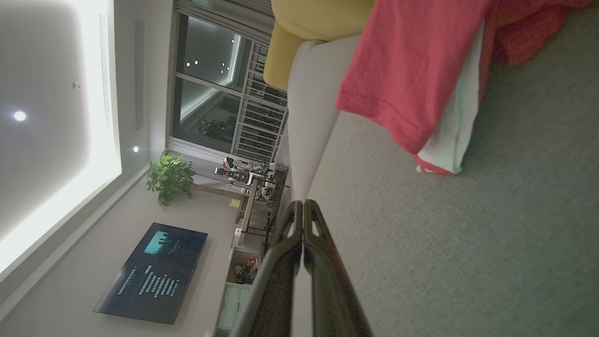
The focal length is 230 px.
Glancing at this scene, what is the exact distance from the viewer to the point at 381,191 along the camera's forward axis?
0.228 meters

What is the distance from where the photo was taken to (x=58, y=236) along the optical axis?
2.445m

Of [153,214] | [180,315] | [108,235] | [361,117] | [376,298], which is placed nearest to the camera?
[376,298]

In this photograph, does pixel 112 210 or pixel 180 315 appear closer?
pixel 180 315

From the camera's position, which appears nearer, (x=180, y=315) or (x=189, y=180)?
(x=180, y=315)

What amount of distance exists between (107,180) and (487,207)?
4143 mm

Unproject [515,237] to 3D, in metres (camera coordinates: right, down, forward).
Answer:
(0.116, 0.027, 0.119)

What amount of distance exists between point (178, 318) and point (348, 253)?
8.803ft

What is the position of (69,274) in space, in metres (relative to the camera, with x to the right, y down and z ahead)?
(-2.376, 0.903, 2.277)

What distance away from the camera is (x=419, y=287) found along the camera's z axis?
168mm

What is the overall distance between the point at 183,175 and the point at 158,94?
136.4cm

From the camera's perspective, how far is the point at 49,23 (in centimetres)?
187.0

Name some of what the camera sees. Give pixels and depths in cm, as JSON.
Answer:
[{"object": "garment", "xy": [411, 75], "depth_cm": 15.7}]

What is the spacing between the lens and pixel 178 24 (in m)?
3.381

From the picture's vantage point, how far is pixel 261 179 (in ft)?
10.871

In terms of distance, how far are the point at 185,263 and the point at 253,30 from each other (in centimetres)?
333.0

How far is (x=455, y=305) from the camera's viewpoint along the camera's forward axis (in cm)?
14.3

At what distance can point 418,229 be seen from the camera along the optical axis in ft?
0.584
